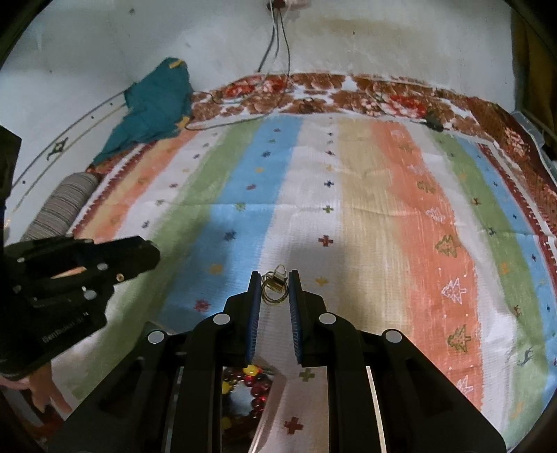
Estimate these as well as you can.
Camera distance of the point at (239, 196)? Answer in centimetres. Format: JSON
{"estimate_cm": 37.2}
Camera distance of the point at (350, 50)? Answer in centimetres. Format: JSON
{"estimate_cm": 60.2}
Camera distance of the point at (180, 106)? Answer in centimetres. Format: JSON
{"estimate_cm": 72.3}
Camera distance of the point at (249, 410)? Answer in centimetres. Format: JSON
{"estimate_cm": 15.4}
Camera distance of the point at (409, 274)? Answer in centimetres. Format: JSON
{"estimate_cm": 23.0}
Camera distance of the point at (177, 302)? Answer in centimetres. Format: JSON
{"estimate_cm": 24.9}
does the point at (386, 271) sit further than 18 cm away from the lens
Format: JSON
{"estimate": true}
